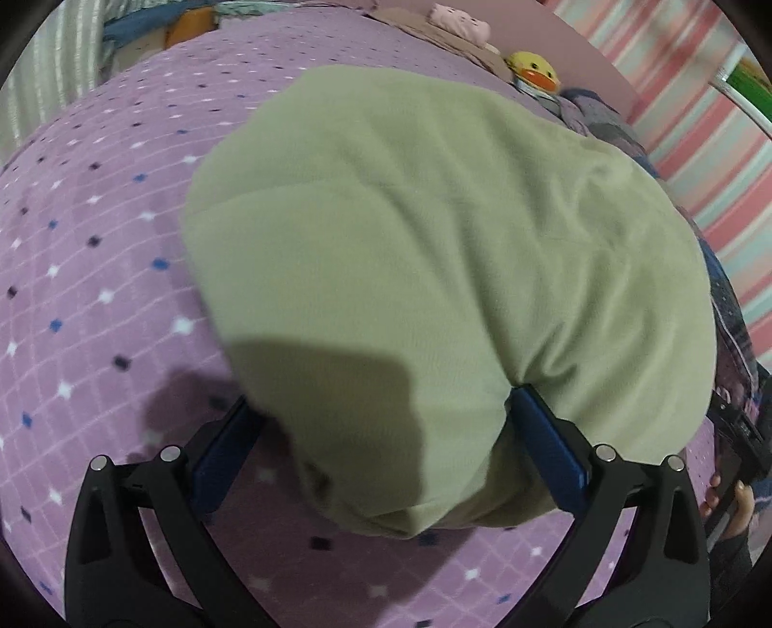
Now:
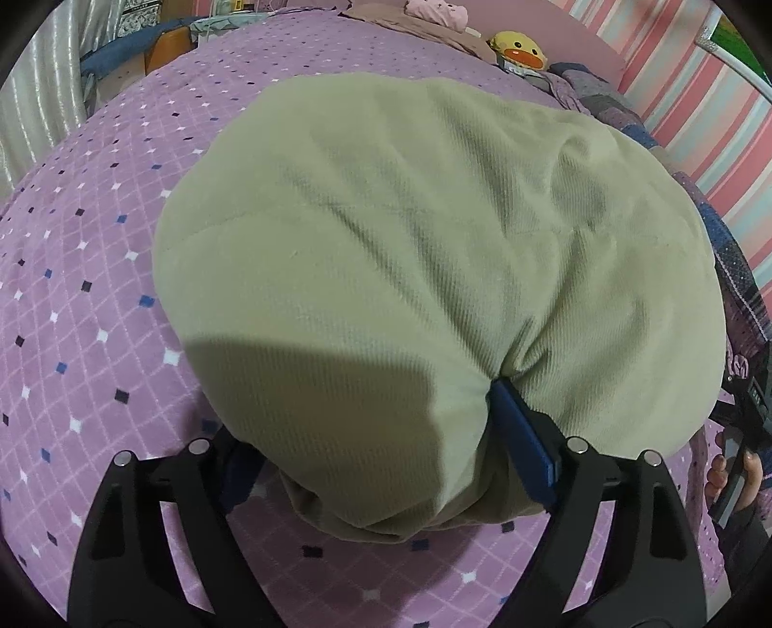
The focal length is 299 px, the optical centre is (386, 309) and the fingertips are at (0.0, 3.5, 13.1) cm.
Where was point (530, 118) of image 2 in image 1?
[564, 135]
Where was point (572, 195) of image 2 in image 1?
[597, 213]
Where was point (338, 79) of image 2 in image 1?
[379, 70]
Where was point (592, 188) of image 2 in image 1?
[613, 209]
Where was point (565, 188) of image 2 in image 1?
[590, 206]
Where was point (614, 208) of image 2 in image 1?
[631, 229]
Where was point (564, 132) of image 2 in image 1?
[593, 152]
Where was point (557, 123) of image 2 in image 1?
[586, 143]
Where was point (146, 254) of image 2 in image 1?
[164, 215]
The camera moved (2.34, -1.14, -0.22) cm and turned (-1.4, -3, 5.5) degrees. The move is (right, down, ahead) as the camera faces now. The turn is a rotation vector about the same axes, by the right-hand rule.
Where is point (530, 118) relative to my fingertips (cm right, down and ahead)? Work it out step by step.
Match in image 1: (564, 135)
Lens distortion: too large to triangulate
Depth by eye ~ 15.9 cm
Right of the camera ~ 9.9 cm
Down from the camera ~ -13.2 cm
From the fingertips = (right, down, depth) - fingertips = (9.9, -13.2, 15.9) - (0.0, 3.5, 13.1) = (9.9, -16.7, 2.8) cm
Between the fingers? no
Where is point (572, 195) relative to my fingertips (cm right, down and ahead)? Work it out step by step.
Match in image 1: (597, 213)
Lens distortion: too large to triangulate
Depth by eye ~ 13.9 cm
Right of the camera ~ 10.7 cm
Down from the camera ~ -6.5 cm
From the fingertips = (right, down, depth) - fingertips = (10.7, -6.5, 13.9) - (0.0, 3.5, 13.1) = (10.7, -10.0, 0.8) cm
Between the fingers? no
